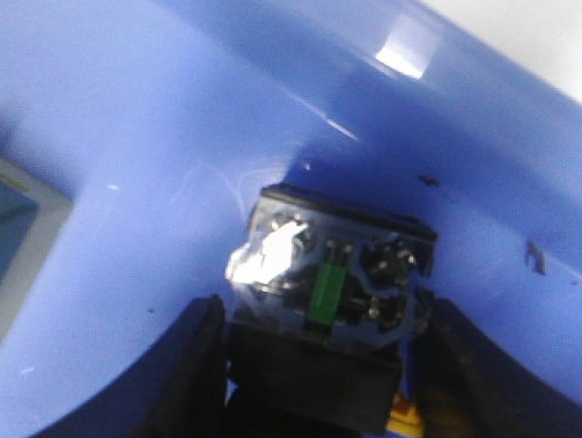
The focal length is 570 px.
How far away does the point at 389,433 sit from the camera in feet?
0.46

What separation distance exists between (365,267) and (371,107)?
0.113 ft

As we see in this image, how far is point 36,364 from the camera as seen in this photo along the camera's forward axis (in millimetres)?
149

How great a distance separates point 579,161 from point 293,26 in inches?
2.32

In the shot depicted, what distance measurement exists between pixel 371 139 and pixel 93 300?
0.262 feet

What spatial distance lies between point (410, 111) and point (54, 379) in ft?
0.36

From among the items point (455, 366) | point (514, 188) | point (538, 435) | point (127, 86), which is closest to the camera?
point (538, 435)

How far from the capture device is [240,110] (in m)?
0.13

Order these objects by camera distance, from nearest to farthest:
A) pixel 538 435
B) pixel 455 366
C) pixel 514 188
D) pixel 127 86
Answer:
pixel 538 435, pixel 455 366, pixel 514 188, pixel 127 86

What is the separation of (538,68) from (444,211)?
3.9 centimetres

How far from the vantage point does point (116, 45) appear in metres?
0.14

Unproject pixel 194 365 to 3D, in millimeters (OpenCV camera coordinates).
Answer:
(-16, 24, 94)

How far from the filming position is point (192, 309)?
0.379 ft

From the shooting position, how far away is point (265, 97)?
0.13 meters

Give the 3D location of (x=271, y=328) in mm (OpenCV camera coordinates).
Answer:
(-4, 21, 108)

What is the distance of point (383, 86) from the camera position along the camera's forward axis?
112 mm

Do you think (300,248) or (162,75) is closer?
(300,248)

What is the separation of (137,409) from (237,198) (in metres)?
0.07

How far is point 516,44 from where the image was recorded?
128 millimetres

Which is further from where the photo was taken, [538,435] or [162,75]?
[162,75]

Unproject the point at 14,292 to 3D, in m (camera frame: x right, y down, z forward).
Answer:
(-0.066, 0.017, 0.140)

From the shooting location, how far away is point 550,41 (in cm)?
12.7
